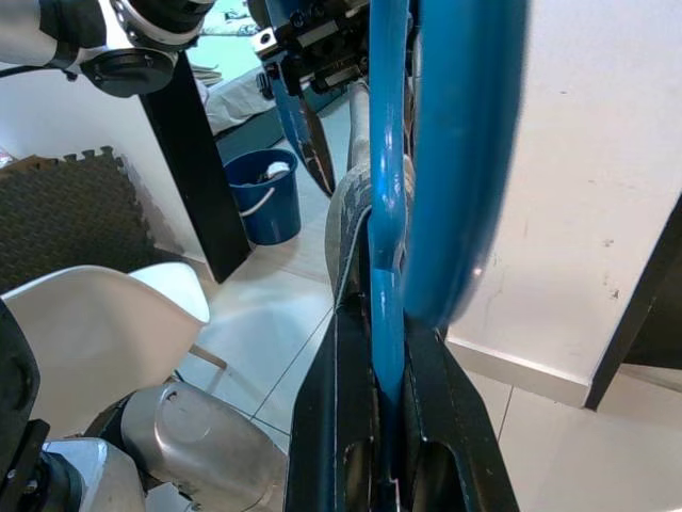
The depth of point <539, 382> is 96 centimeters.
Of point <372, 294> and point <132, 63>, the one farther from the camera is point <132, 63>.
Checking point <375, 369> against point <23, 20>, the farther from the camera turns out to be point <23, 20>.
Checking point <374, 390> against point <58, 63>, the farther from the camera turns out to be point <58, 63>.
